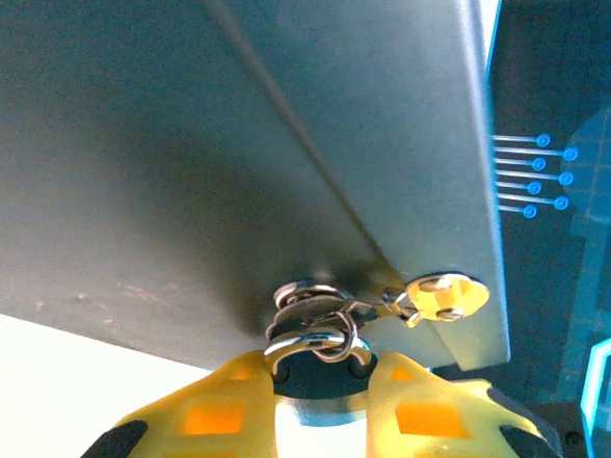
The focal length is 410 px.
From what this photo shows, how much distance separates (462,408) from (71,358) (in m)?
0.128

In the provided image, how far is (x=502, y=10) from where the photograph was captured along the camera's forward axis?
655 millimetres

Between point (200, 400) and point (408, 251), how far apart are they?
4.4 centimetres

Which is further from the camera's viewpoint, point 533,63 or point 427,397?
point 533,63

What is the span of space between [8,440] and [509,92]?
72.1 cm

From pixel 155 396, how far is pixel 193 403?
119 millimetres

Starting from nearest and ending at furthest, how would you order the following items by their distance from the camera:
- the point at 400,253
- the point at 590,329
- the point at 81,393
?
the point at 400,253 < the point at 81,393 < the point at 590,329

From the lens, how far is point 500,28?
0.655 metres

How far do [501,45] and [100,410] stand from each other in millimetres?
739

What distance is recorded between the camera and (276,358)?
74 millimetres

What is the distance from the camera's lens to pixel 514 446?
0.055 m

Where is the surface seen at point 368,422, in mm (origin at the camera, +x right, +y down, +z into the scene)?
(10, 30, 62)

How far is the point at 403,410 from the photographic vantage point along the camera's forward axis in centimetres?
6.6

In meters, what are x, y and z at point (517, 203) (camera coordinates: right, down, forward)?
(0.330, -0.040, 0.616)

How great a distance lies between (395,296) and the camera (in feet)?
0.253

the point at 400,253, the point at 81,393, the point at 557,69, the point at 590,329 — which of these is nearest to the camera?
the point at 400,253

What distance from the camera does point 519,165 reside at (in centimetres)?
62.0

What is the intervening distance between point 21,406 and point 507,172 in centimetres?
66.2

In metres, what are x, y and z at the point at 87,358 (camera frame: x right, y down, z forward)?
(-0.076, 0.046, 0.143)

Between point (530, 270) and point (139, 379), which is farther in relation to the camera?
point (530, 270)

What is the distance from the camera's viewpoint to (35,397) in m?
0.130

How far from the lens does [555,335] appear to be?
1.884 feet

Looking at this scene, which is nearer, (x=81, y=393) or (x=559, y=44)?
(x=81, y=393)
